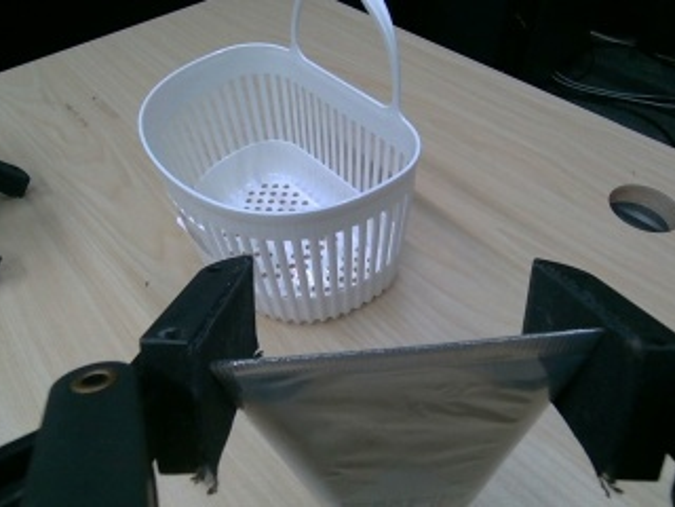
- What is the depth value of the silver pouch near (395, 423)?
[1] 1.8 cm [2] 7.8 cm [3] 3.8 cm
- 2
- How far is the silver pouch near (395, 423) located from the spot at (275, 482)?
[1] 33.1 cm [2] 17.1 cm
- 2
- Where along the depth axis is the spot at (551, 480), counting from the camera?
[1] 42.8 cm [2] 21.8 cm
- 2
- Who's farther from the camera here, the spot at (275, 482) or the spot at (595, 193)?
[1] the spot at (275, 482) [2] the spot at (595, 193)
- 2
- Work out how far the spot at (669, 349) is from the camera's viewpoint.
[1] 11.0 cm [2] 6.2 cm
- 2
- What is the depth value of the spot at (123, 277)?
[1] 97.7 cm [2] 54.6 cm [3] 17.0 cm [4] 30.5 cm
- 4
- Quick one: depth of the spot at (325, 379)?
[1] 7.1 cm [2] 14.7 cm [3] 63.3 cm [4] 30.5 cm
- 1
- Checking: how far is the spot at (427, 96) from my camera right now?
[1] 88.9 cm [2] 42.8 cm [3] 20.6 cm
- 2
